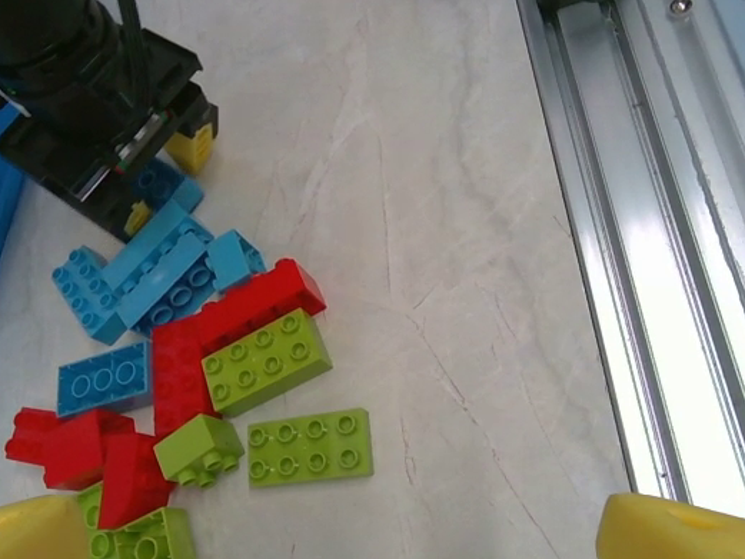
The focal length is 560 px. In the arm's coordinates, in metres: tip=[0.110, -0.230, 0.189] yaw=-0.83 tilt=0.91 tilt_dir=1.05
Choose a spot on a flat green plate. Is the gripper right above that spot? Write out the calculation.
Flat green plate: at (309, 448)
Where the gripper would land: (486, 537)
Error right in the image ≈ -0.080 m
Error up in the image ≈ 0.042 m
Image right, in the arm's axes = (cos(yaw), sin(yaw)) = (cos(-0.83), sin(-0.83)) = (0.675, -0.738)
Image up, in the arm's axes = (-sin(yaw), cos(yaw)) = (0.738, 0.675)
Move = error right × image right + error up × image up = -0.080 × (0.675, -0.738) + 0.042 × (0.738, 0.675) = (-0.023, 0.087) m
Goal = tip + move = (0.110, -0.230) + (-0.023, 0.087) = (0.087, -0.143) m
Distance to move = √((-0.023)² + 0.087²) = 0.090 m
Lined up (within 0.02 m)? 0.090 ≥ 0.02, so no
